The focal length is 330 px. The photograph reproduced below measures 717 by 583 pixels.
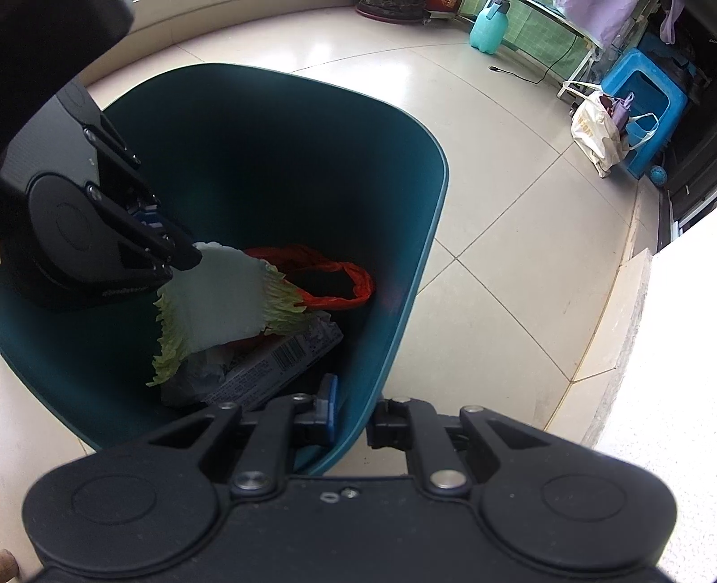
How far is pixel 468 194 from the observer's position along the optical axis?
56.7 centimetres

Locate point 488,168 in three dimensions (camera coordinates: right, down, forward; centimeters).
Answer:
(28.5, -29.1, 61.4)

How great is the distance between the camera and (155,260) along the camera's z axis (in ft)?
0.411

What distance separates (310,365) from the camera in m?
0.361

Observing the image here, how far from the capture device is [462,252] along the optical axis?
510 millimetres

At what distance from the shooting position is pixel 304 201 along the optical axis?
261 mm

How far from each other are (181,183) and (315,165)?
0.385ft

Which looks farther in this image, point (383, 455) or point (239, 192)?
point (383, 455)

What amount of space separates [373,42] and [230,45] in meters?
0.446

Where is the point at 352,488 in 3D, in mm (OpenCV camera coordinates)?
(0, 33, 55)

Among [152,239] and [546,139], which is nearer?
[152,239]

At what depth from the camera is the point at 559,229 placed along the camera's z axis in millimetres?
584

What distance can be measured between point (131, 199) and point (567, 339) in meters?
0.599

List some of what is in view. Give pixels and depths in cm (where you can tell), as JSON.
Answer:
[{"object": "leaf", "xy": [215, 301]}, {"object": "red bag", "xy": [345, 287]}, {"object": "printed wrapper", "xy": [278, 363], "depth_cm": 33.4}]

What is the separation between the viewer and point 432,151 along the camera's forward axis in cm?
16.2

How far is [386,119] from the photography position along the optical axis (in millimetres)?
178

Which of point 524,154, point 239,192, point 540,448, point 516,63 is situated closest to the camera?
point 540,448

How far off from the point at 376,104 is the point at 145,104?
163 mm
